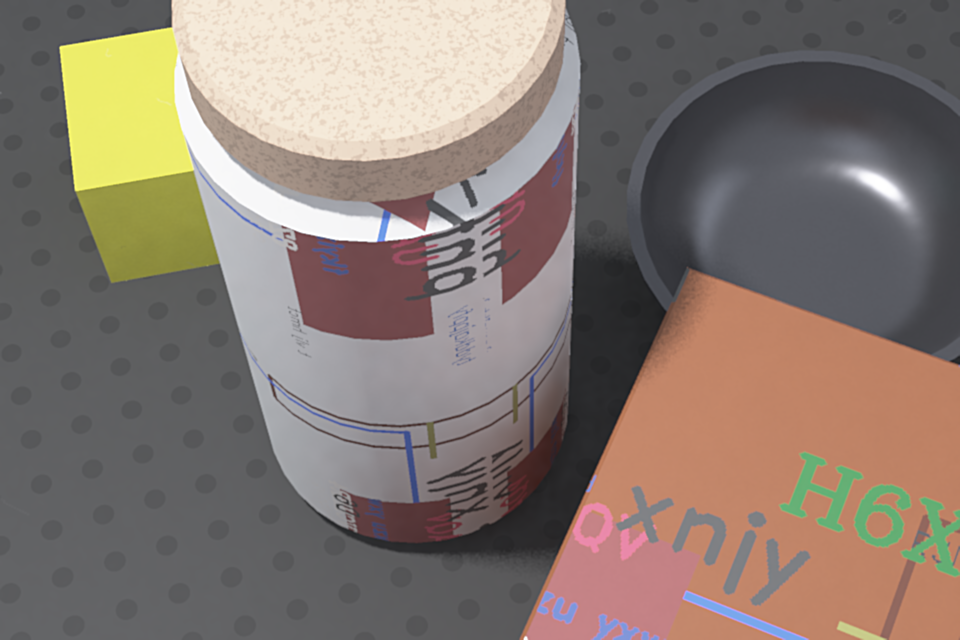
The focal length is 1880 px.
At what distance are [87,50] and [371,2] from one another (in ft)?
0.489

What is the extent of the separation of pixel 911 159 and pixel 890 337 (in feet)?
0.144

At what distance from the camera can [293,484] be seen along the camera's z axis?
0.395 m

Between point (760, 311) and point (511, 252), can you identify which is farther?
point (760, 311)

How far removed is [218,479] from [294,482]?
2.1 cm

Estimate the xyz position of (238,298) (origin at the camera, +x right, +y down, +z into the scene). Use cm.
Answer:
(-4.2, -0.4, 32.9)

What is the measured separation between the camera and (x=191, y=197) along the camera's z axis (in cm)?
40.5

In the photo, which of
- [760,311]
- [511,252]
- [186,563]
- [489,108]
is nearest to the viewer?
[489,108]

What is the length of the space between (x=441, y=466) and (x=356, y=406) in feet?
0.097

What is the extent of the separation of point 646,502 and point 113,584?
0.127 meters

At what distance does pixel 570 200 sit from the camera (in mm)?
318

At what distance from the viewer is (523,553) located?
39.4 centimetres

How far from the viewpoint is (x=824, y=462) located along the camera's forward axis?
0.330 meters

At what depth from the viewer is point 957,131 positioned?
1.365 ft

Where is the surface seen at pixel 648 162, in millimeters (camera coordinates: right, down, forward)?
(37, -34, 410)

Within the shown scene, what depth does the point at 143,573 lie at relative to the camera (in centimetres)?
39.4

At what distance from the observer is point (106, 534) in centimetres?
39.8

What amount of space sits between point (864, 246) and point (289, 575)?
148 mm

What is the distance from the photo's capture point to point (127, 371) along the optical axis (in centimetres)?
41.7

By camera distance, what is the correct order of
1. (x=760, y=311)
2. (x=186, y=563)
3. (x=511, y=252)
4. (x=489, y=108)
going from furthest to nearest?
(x=186, y=563), (x=760, y=311), (x=511, y=252), (x=489, y=108)

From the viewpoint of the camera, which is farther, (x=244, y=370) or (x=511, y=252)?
(x=244, y=370)

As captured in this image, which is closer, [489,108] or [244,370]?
[489,108]

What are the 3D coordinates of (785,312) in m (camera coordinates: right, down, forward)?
(0.056, -0.001, 0.345)
